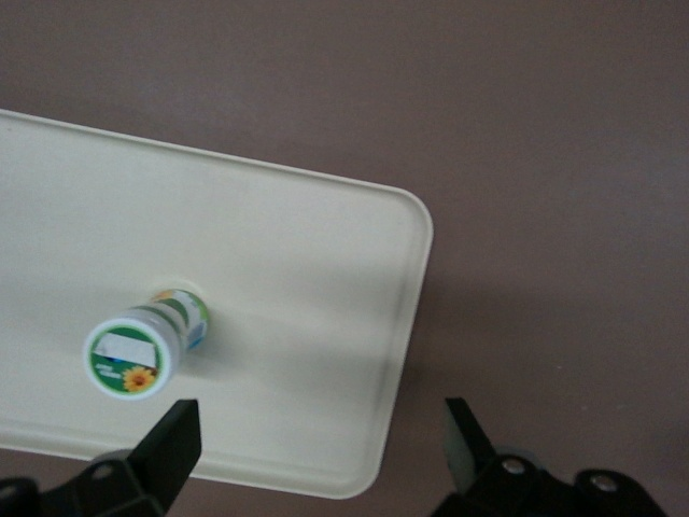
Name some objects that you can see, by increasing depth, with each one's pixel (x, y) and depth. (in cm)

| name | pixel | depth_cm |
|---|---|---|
| white plastic bottle | [131, 354] | 24.7 |
| white tray | [310, 282] | 33.7 |

